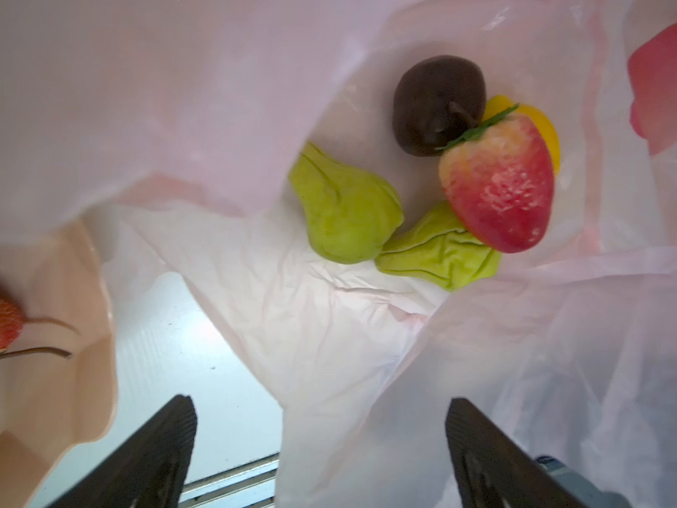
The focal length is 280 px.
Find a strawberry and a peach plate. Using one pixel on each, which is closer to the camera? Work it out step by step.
Strawberry: pixel (496, 173), depth: about 15.4 cm
Peach plate: pixel (2, 417), depth: about 18.2 cm
Comparison: 15.4 < 18.2
Closer to the camera: strawberry
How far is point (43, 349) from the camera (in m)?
0.178
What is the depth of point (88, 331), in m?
0.169
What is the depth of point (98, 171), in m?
0.181
